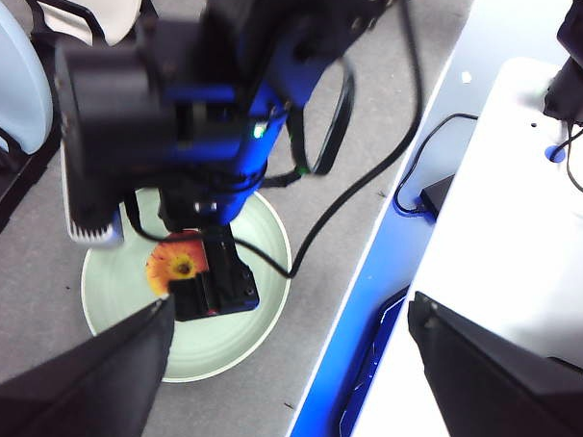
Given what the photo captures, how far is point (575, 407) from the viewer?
0.221 ft

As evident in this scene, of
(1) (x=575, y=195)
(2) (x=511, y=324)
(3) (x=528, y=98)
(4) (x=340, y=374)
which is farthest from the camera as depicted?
(4) (x=340, y=374)

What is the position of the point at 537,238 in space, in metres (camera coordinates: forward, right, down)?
(0.420, 0.235, 0.019)

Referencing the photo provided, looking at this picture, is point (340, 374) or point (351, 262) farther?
point (340, 374)

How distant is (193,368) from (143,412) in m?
0.302

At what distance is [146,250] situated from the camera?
0.445 m

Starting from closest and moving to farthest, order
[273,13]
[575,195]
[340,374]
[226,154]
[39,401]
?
[39,401] → [273,13] → [226,154] → [575,195] → [340,374]

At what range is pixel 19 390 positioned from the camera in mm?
78

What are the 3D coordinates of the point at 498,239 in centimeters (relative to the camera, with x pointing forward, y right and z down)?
(42.3, 20.0, 2.0)

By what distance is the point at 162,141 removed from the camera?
201 millimetres

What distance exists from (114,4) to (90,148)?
1.280 feet

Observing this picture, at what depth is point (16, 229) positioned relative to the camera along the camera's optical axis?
0.474 metres

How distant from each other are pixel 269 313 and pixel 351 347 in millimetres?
748

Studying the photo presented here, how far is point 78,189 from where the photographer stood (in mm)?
235

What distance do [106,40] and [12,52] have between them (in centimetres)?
13.4

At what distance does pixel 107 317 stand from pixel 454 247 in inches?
13.30

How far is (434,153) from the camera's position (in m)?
1.322

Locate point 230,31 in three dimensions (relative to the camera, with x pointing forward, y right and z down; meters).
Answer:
(0.189, -0.026, -0.081)

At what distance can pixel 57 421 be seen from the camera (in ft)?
0.249

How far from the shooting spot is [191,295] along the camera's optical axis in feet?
1.145

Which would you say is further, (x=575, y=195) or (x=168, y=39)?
(x=575, y=195)

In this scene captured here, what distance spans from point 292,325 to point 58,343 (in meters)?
0.229

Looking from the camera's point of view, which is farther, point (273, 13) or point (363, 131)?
point (363, 131)
